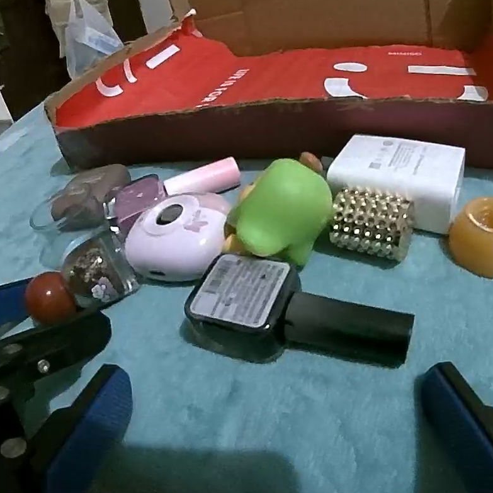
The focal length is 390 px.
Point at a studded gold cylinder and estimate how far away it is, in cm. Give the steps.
Pixel: (371, 223)
Opposite edges: (364, 254), (378, 190)
Apparent size = sqrt((378 - 364)^2 + (254 - 190)^2) = 66 px
Real size: about 2.7 cm
Depth = focal length * real size / apparent size = 390 * 2.7 / 66 = 16.0 cm
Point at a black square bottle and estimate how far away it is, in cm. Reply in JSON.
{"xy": [266, 306], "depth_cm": 12.5}
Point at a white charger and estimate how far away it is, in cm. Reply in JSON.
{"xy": [398, 176], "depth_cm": 15.7}
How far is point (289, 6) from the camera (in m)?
0.37
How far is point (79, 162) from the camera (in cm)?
27.5
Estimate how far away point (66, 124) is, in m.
0.26
